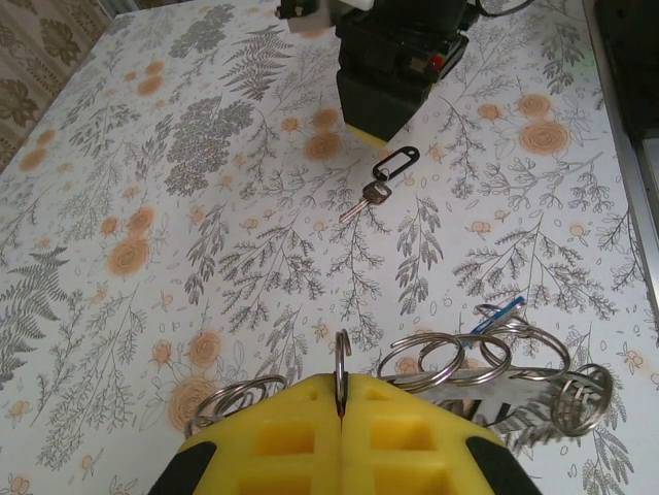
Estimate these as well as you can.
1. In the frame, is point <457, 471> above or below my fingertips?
below
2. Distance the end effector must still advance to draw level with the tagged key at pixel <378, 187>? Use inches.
roughly 11.0 inches
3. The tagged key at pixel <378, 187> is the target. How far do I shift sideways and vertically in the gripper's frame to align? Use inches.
1.5 inches to the right and 1.4 inches down
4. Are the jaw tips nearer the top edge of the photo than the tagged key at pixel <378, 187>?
no
